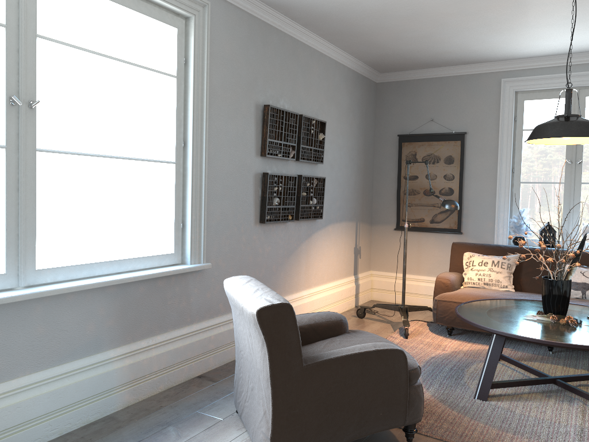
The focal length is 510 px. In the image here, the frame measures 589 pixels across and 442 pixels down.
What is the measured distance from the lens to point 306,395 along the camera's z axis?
2302mm

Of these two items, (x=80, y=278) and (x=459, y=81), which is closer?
(x=80, y=278)

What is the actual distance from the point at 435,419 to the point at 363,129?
3713 millimetres

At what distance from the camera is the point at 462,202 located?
5698mm

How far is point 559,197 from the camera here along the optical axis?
17.3 feet

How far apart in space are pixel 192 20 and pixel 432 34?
2.28 metres

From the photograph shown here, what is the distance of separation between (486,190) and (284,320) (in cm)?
404

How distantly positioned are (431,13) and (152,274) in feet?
9.65

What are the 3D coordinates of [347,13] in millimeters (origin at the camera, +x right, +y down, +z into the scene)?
(425, -1646, 4116)

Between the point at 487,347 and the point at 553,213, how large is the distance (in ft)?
6.00

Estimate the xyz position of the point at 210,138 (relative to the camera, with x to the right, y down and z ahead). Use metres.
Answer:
(-0.59, -0.56, 3.59)

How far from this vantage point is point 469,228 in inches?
224

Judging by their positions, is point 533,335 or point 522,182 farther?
point 522,182

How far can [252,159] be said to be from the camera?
13.3 ft

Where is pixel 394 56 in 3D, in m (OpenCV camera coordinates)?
(1.04, -1.69, 5.33)

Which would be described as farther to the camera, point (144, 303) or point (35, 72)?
point (144, 303)

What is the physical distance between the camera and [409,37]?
15.4ft

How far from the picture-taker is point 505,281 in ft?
15.5

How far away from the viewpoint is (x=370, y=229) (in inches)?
246

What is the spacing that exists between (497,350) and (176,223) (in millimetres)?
2218

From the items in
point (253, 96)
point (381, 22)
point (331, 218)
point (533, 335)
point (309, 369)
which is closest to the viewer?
point (309, 369)

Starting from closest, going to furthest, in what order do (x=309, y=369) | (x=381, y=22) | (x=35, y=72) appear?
(x=309, y=369)
(x=35, y=72)
(x=381, y=22)

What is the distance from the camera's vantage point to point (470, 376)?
3.59m
